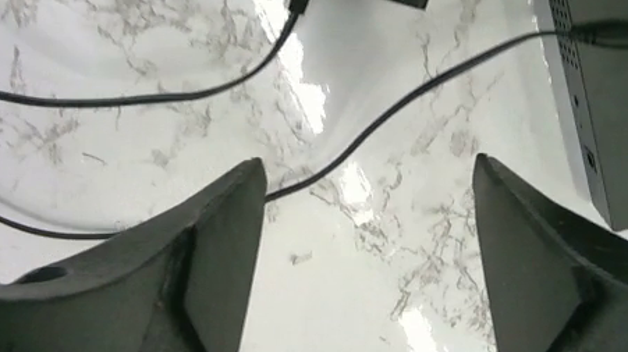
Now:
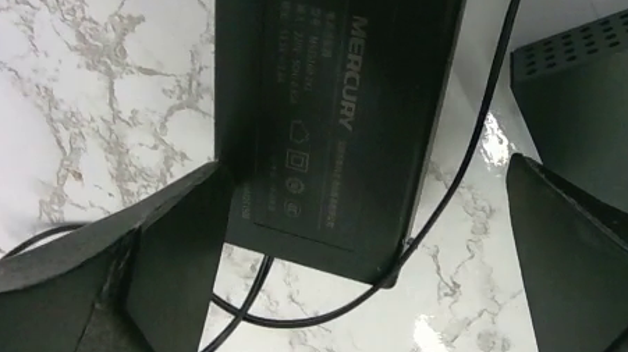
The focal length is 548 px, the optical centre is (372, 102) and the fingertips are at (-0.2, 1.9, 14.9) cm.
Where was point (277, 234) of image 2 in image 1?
out of view
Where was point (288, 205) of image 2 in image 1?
out of view
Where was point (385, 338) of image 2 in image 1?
[364, 148]
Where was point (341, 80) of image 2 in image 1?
out of view
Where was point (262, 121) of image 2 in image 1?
out of view
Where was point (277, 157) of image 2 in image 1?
out of view
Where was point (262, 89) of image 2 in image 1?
out of view
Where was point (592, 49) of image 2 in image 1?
out of view
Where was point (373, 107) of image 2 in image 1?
out of view
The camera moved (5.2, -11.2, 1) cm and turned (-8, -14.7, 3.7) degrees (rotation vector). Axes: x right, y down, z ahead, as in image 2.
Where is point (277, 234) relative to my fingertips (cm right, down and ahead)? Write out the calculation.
Match in image 1: out of view, so can't triangulate
Depth by eye: about 15.9 cm
Right of the camera = (x - centre x) * depth / focal length = (277 - 372) * 15.9 / 548 = -2.8 cm
Down from the camera = (y - centre y) * depth / focal length = (234 - 102) * 15.9 / 548 = 3.8 cm
Offset = (right, down, depth) - fingertips = (-2.8, 3.8, 15.9) - (-0.2, 1.9, 14.9) = (-2.6, 1.9, 1.0) cm
Between the fingers? no
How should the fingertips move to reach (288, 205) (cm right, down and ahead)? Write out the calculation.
Match in image 1: out of view, so can't triangulate
Depth by eye: about 15.2 cm
Right of the camera = (x - centre x) * depth / focal length = (288 - 372) * 15.2 / 548 = -2.3 cm
Down from the camera = (y - centre y) * depth / focal length = (205 - 102) * 15.2 / 548 = 2.9 cm
Offset = (right, down, depth) - fingertips = (-2.3, 2.9, 15.2) - (-0.2, 1.9, 14.9) = (-2.1, 1.0, 0.3) cm
Between the fingers? maybe
